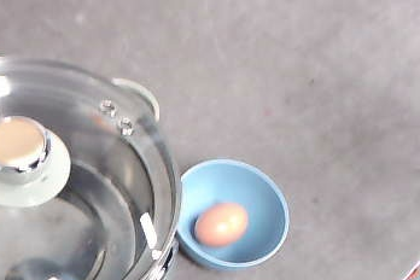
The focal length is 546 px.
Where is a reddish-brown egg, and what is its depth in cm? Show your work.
Location: (221, 223)
Opposite edges: (195, 225), (247, 225)
Size in pixels = 247 - 195 = 52 px
Real size ~ 5.3 cm
Distance = focal length * real size / size in pixels = 546 * 5.3 / 52 = 55.6 cm
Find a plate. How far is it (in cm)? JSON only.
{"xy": [257, 194], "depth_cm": 56.4}
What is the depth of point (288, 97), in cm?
69.9
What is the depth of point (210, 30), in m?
0.732
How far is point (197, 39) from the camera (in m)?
0.720
